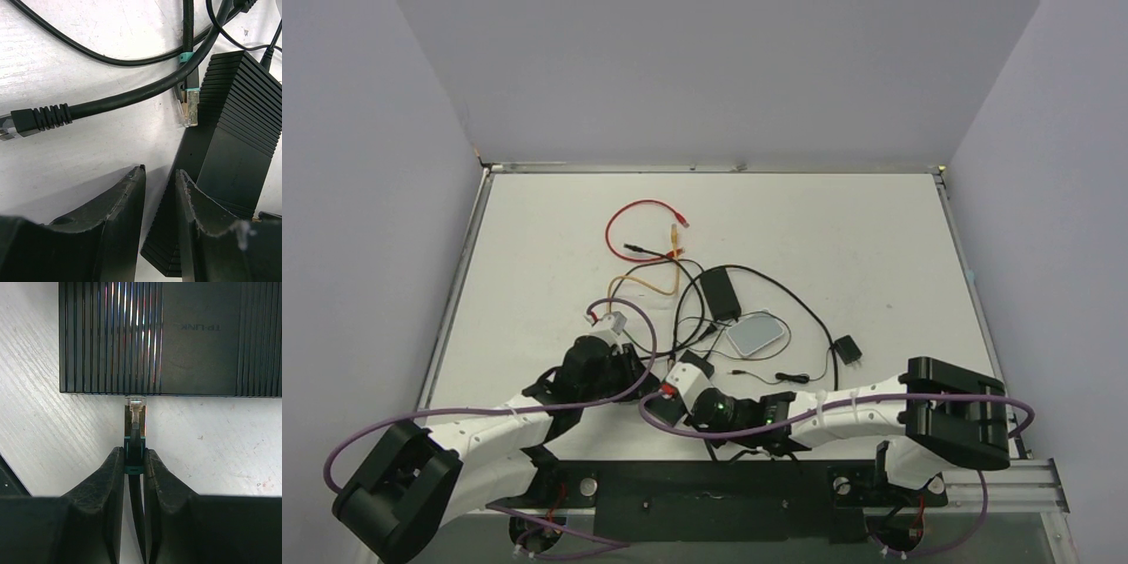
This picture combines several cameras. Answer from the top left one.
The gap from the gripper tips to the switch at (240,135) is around 58 mm.
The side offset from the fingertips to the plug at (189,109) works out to 18 mm right.
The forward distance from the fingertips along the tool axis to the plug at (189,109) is 33 mm.
